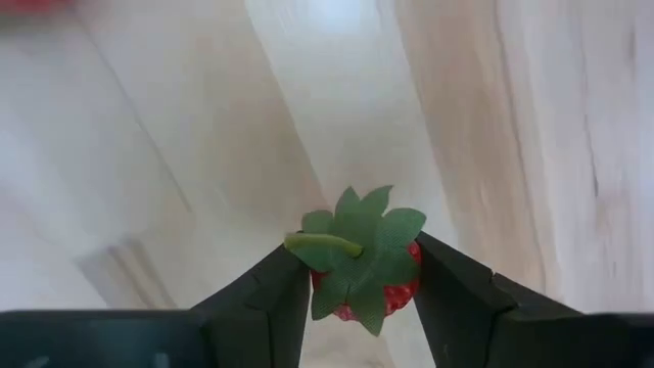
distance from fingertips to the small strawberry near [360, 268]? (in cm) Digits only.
2.3

